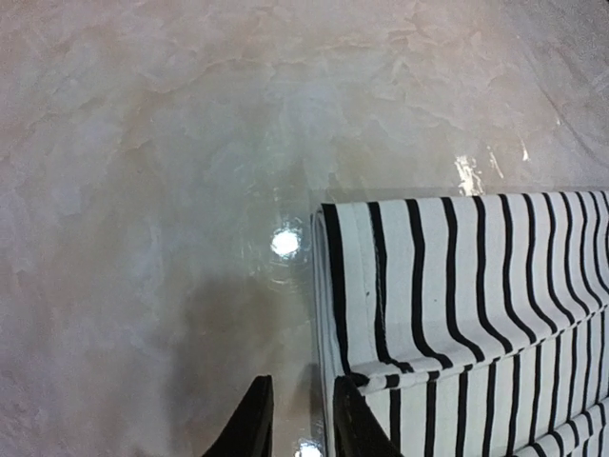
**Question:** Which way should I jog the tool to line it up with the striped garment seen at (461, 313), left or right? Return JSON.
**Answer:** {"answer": "right"}

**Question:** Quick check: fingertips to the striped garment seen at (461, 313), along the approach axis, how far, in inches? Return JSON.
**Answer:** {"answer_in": 1.7}

